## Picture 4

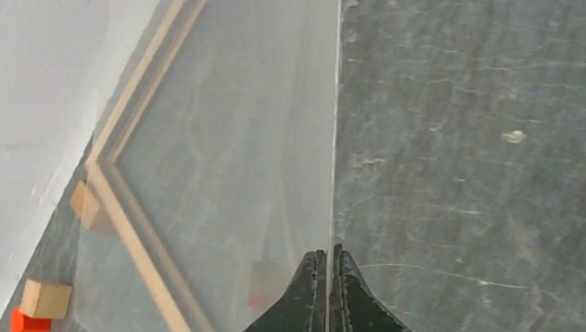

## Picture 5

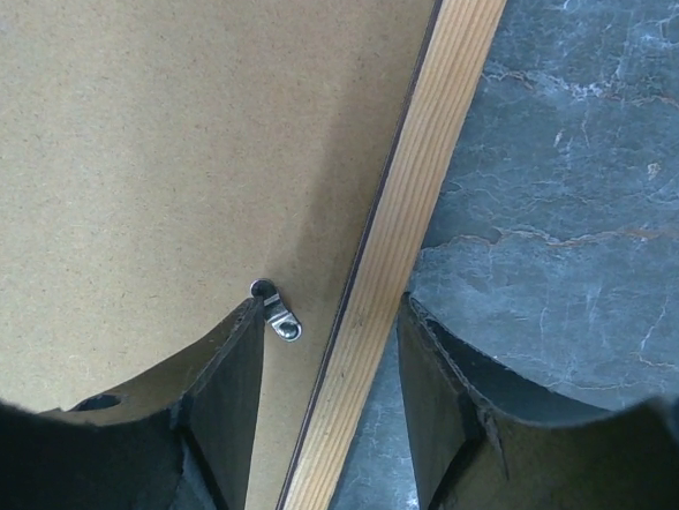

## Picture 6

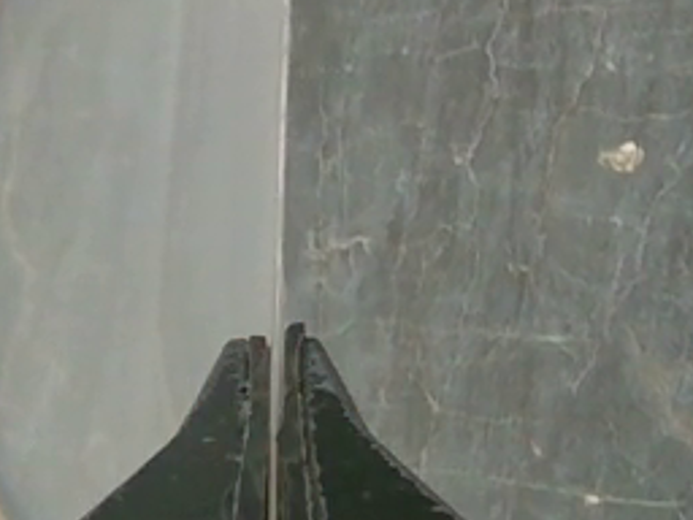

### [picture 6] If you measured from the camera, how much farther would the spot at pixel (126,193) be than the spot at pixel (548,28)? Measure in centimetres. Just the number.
11.1

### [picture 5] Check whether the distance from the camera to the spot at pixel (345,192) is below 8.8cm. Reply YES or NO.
NO

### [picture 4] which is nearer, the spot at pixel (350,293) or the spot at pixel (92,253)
spot at pixel (350,293)

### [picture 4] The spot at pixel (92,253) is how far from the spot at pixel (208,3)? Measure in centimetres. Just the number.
24.0

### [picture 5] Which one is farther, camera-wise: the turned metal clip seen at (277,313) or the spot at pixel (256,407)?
turned metal clip seen at (277,313)

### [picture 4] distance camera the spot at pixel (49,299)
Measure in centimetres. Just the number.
48.9

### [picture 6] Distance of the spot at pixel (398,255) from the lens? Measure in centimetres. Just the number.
29.1

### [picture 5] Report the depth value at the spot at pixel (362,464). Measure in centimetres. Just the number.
18.7

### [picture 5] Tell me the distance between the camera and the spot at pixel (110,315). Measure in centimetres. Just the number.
16.2

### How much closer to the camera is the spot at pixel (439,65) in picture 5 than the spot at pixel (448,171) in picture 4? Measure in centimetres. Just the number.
14.9

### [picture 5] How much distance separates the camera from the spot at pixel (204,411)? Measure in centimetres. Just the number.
7.8

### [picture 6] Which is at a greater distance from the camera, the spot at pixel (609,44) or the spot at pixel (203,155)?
spot at pixel (203,155)

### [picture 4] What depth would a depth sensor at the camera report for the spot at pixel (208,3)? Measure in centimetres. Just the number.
46.5

